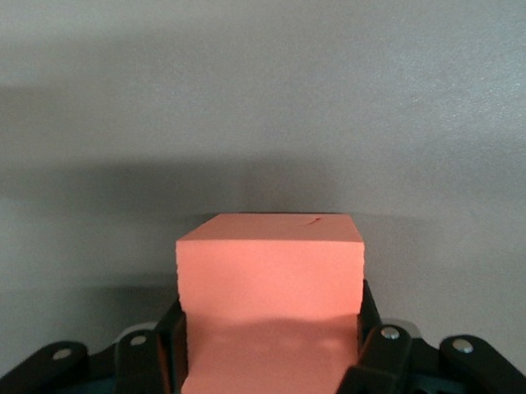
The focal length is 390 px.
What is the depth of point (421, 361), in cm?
10.6
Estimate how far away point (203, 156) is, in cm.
19.9
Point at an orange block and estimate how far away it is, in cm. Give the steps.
Pixel: (272, 282)
Opposite edges: (182, 304), (360, 304)
Span in the image = 360 - 182 = 178 px
True span ≈ 6.1 cm
Distance from the camera = focal length · true span / span in the image = 390 · 6.1 / 178 = 13.4 cm
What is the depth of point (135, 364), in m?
0.10
